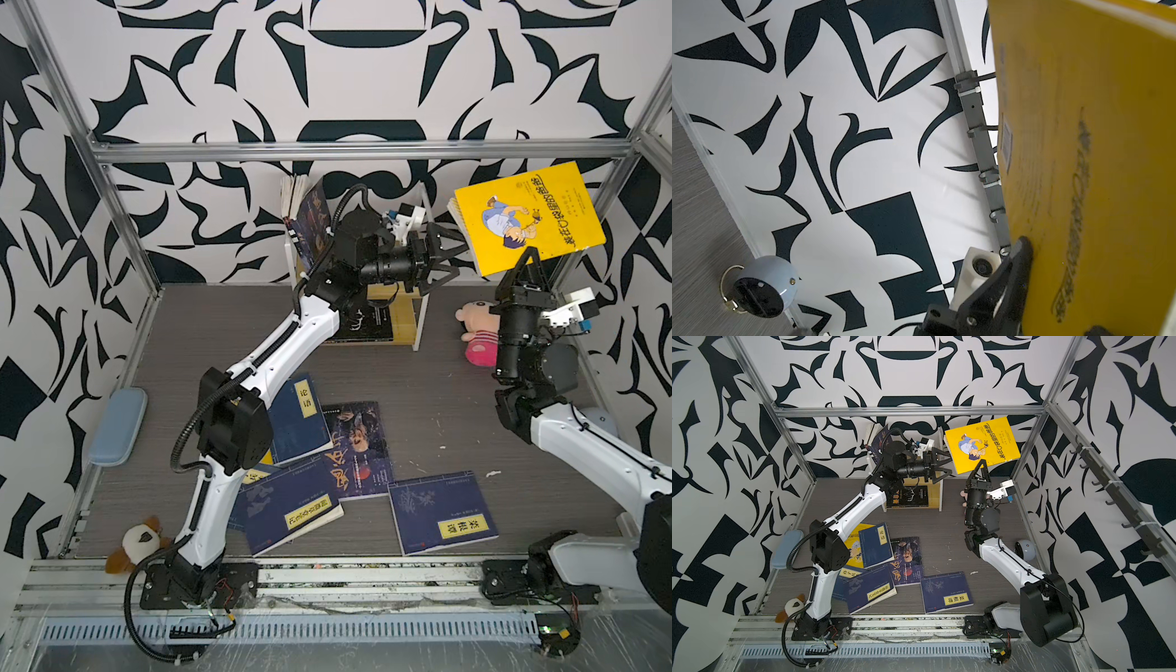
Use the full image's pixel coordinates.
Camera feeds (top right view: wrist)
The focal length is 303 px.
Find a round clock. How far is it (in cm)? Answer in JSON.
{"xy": [764, 292], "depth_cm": 45.4}
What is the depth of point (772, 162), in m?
0.56
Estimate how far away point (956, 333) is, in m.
0.20
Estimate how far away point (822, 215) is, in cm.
59.1
